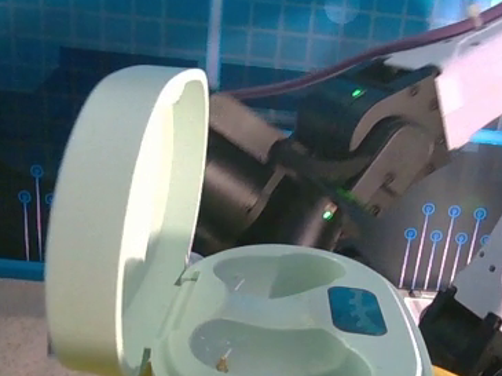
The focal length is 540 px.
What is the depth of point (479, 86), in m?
0.313
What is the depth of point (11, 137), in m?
0.702
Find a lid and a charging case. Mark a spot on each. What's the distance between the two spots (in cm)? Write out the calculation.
Lid: at (123, 218), depth ≈ 6.2 cm
Charging case: at (285, 350), depth ≈ 7.5 cm
Gap in the image plane ≈ 2.7 cm
Depth gap = 7.5 − 6.2 = 1.3 cm
Distance = √(gap in the image plane² + depth gap²) = √(2.7² + 1.3²) = 3.0 cm
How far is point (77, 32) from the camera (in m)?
0.659
